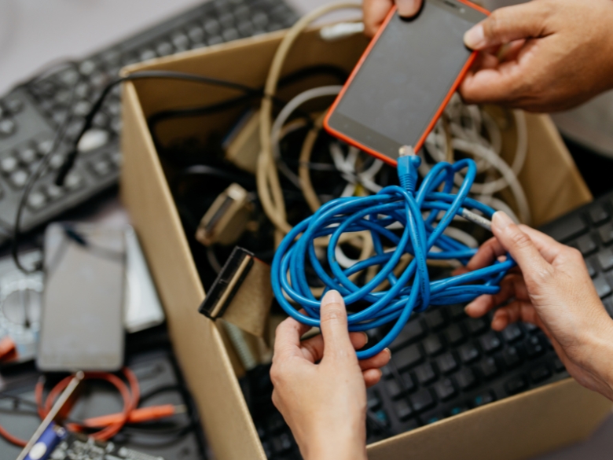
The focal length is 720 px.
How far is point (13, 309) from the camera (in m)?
0.683
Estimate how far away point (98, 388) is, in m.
0.662
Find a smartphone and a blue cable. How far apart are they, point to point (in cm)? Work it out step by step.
Smartphone: pixel (83, 299), depth ≈ 67.9 cm
Blue cable: pixel (409, 242), depth ≈ 54.2 cm
Gap in the image plane ≈ 30.6 cm
Depth gap = 67.9 − 54.2 = 13.7 cm
Distance = √(gap in the image plane² + depth gap²) = √(30.6² + 13.7²) = 33.5 cm
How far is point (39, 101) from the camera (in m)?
0.769
